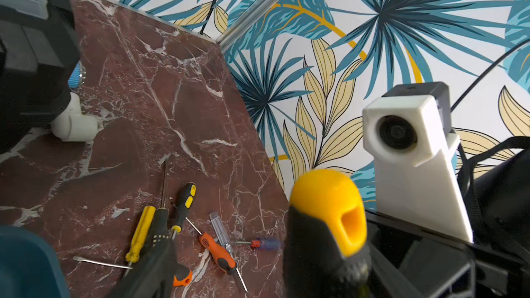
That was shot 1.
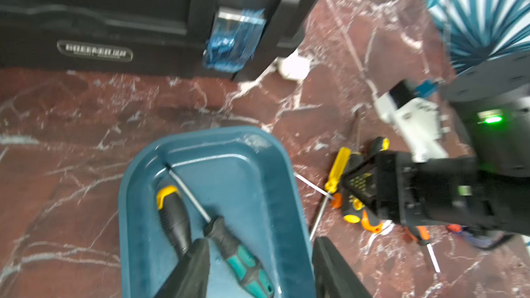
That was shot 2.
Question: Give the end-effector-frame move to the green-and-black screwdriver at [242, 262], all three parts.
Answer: left 1.9 centimetres / down 14.3 centimetres / forward 8.5 centimetres

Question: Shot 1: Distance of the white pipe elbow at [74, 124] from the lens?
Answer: around 29.7 centimetres

